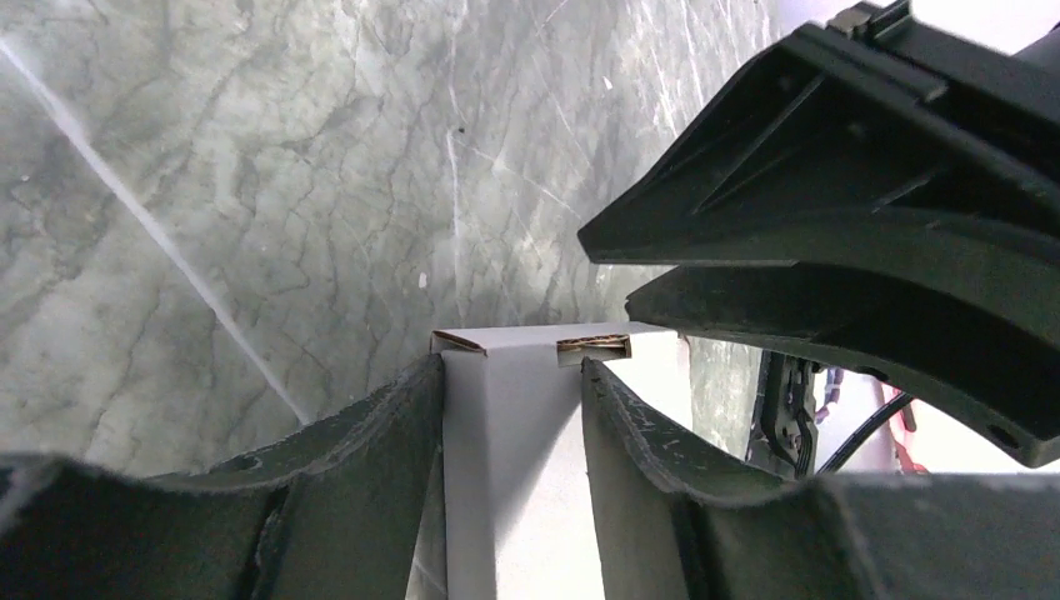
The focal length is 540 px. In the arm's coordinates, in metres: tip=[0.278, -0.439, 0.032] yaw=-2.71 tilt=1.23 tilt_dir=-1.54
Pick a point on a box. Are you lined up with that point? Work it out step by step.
Box: at (520, 531)
Spot straight below the gripper: (506, 366)
Gap right in the image ≈ 0.002 m
Gap up in the image ≈ -0.043 m
Image right, in the arm's axes = (cos(yaw), sin(yaw)) = (cos(-2.71), sin(-2.71)) = (-0.908, -0.418)
Image up, in the arm's axes = (-sin(yaw), cos(yaw)) = (0.418, -0.908)
Move = gap right × image right + gap up × image up = 0.002 × (-0.908, -0.418) + (-0.043) × (0.418, -0.908) = (-0.020, 0.038) m
New position = tip + move = (0.278, -0.439) + (-0.020, 0.038) = (0.258, -0.401) m
Length of the move = √((-0.020)² + 0.038²) = 0.043 m
Lined up (within 0.02 m)? 0.043 ≥ 0.02, so no
